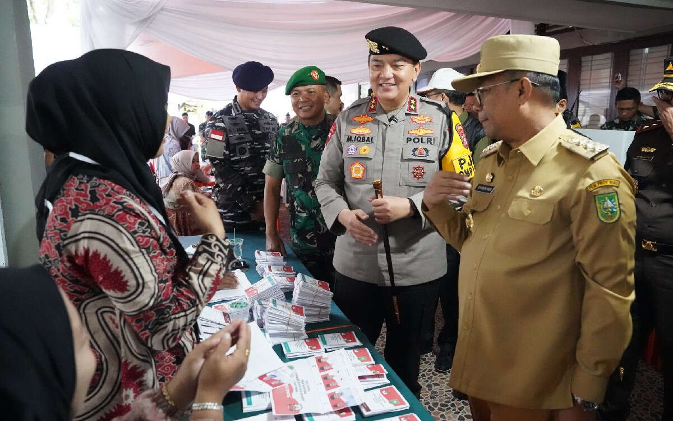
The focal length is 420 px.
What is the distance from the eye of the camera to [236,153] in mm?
3154

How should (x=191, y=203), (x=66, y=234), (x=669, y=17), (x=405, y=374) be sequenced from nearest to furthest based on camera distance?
(x=66, y=234), (x=191, y=203), (x=405, y=374), (x=669, y=17)

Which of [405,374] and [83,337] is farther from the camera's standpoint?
[405,374]

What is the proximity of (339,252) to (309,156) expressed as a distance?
0.80 meters

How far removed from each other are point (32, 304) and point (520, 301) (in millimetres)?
1243

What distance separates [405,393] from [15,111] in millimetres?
2035

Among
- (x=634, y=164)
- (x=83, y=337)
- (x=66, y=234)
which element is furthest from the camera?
(x=634, y=164)

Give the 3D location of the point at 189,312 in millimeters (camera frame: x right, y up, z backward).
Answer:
(-359, -250, -1023)

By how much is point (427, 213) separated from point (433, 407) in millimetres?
1507

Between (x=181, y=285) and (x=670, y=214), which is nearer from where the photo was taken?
(x=181, y=285)

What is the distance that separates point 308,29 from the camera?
4.00 meters

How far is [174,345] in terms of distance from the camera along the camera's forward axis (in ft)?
3.56

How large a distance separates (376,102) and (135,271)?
143 centimetres

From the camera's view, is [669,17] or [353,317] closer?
[353,317]

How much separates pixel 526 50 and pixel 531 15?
3022 millimetres

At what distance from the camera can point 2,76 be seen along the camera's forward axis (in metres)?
1.87

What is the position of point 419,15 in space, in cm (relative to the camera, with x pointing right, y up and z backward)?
(81, 189, -408)

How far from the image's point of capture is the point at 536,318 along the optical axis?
1.30 m

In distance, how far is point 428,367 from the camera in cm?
303

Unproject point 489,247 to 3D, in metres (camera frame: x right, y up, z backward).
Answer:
(0.50, -0.12, -1.38)

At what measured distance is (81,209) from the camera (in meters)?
0.90

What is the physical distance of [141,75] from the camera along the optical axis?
3.34ft

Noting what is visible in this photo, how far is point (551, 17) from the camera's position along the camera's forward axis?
382 cm
